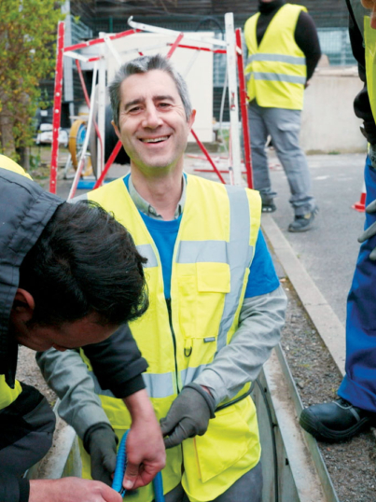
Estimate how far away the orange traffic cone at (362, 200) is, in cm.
659.0
